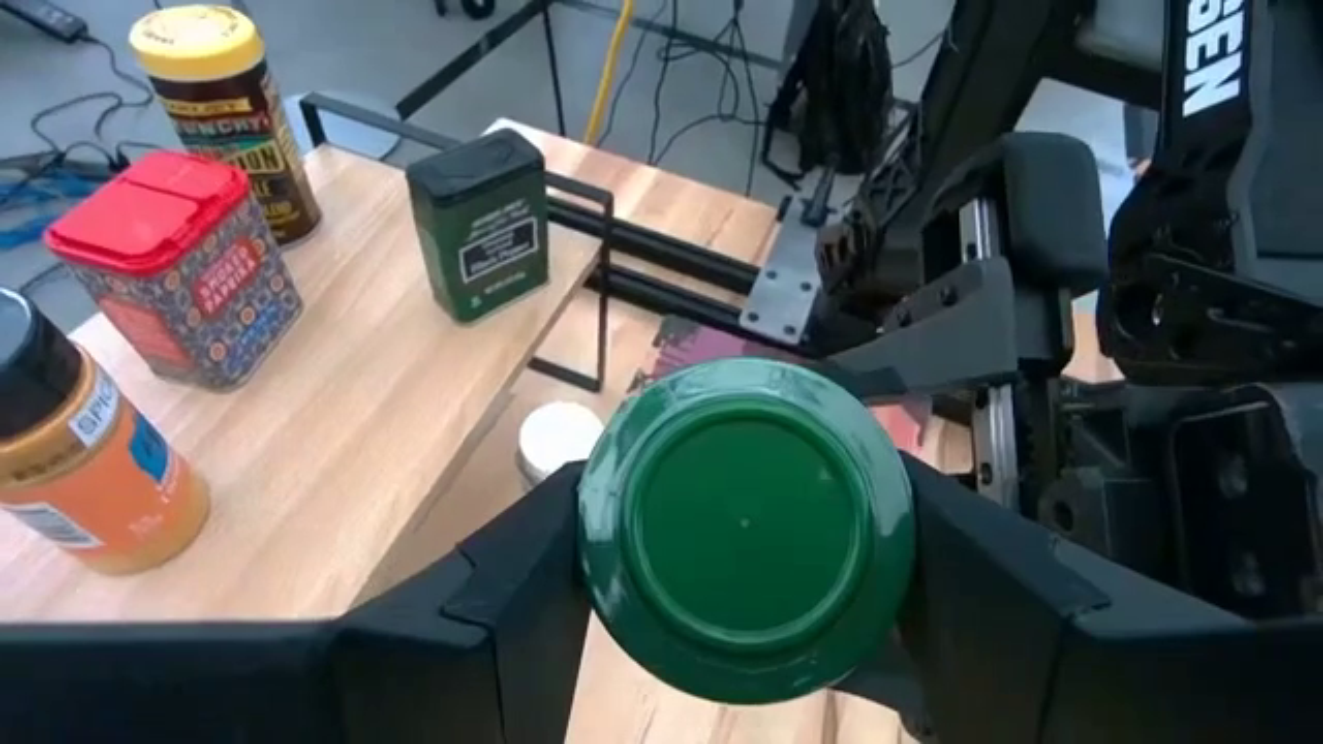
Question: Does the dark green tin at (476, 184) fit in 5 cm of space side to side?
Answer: Nope

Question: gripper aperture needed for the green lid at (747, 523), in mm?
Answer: Roughly 42 mm

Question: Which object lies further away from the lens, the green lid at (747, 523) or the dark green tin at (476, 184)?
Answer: The dark green tin

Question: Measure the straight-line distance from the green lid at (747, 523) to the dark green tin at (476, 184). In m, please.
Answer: Roughly 0.248 m

